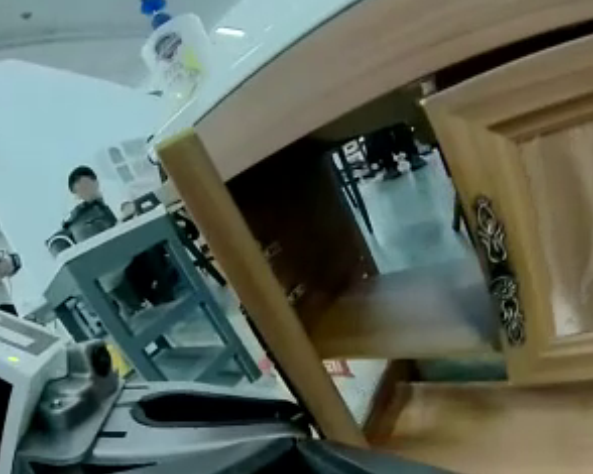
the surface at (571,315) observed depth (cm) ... 20.4
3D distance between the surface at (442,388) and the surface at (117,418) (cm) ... 64.2
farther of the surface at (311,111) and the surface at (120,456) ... surface at (311,111)
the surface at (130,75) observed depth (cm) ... 629.9
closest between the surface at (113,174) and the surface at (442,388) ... surface at (442,388)
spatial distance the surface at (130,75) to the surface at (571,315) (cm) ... 823.4
